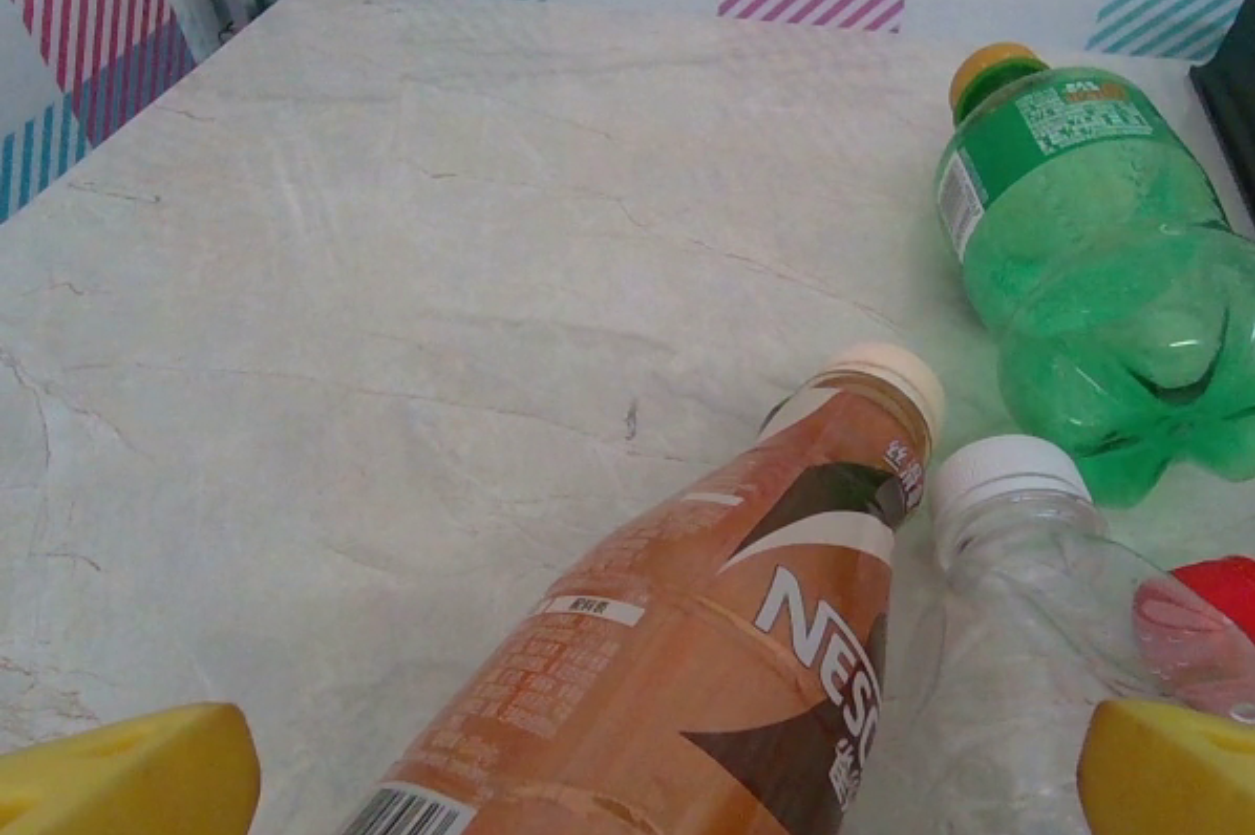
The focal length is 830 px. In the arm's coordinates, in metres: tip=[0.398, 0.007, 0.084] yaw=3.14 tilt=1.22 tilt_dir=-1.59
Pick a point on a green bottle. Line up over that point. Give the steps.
Green bottle: at (1102, 248)
Spot straight below the gripper: (664, 770)
Error right in the image ≈ 0.098 m
Error up in the image ≈ 0.115 m
Image right, in the arm's axes = (cos(yaw), sin(yaw)) = (cos(3.14), sin(3.14)) = (-1.000, 0.002)
Image up, in the arm's axes = (-sin(yaw), cos(yaw)) = (-0.002, -1.000)
Move = error right · image right + error up · image up = 0.098 · (-1.000, 0.002) + 0.115 · (-0.002, -1.000) = (-0.098, -0.115) m
Target = tip + move = (0.398, 0.007) + (-0.098, -0.115) = (0.300, -0.108) m
Distance to move = √((-0.098)² + (-0.115)²) = 0.151 m
Lined up before the move (within 0.02 m)? 0.151 ≥ 0.02, so no
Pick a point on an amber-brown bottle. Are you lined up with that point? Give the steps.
Amber-brown bottle: at (693, 712)
Spot straight below the gripper: (664, 770)
Error right in the image ≈ 0.004 m
Error up in the image ≈ 0.008 m
Image right, in the arm's axes = (cos(yaw), sin(yaw)) = (cos(3.14), sin(3.14)) = (-1.000, 0.002)
Image up, in the arm's axes = (-sin(yaw), cos(yaw)) = (-0.002, -1.000)
Move = error right · image right + error up · image up = 0.004 · (-1.000, 0.002) + 0.008 · (-0.002, -1.000) = (-0.004, -0.008) m
Target = tip + move = (0.398, 0.007) + (-0.004, -0.008) = (0.394, -0.001) m
Distance to move = √((-0.004)² + (-0.008)²) = 0.009 m
Lined up (within 0.02 m)? 0.009 < 0.02, so yes
